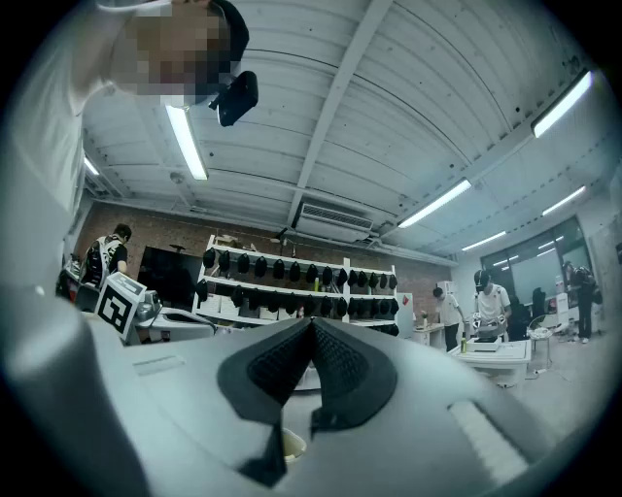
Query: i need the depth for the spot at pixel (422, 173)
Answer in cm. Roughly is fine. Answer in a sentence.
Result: The range from the camera to the spot at pixel (422, 173) is 154cm.
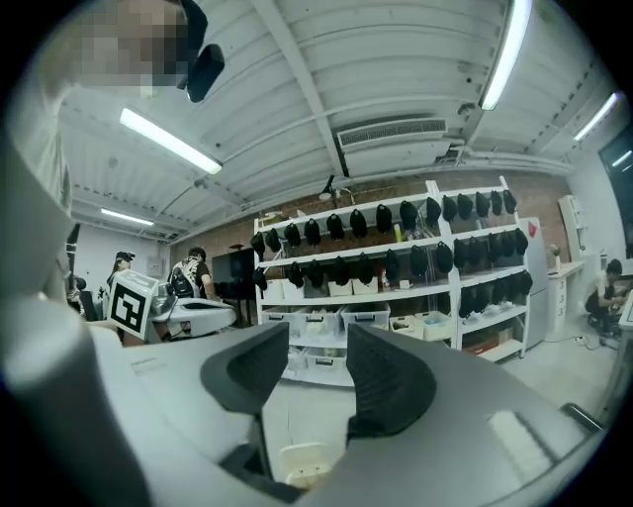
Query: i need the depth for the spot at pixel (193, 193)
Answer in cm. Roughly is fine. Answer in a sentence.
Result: The range from the camera to the spot at pixel (193, 193) is 219cm.
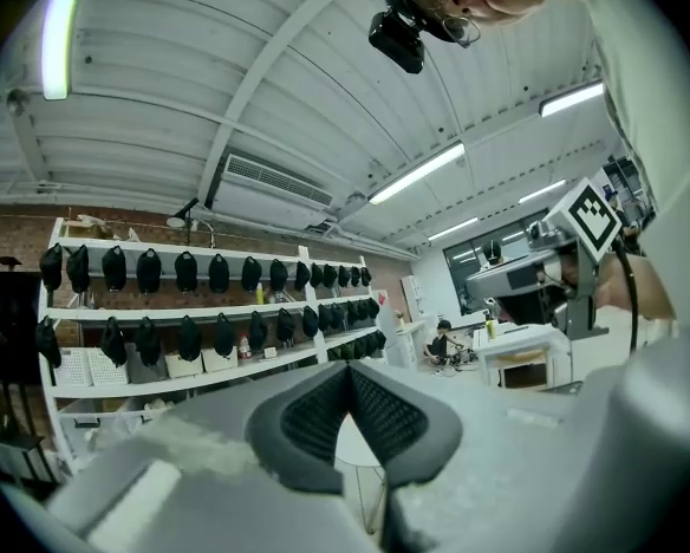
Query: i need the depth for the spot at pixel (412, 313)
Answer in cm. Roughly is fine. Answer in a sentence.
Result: The range from the camera to the spot at pixel (412, 313) is 441cm.
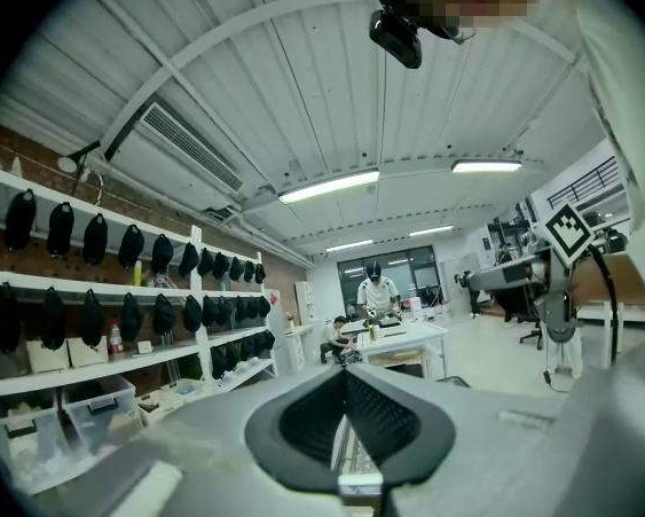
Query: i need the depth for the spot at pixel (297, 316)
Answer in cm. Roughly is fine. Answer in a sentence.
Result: The range from the camera to the spot at pixel (297, 316) is 435cm.
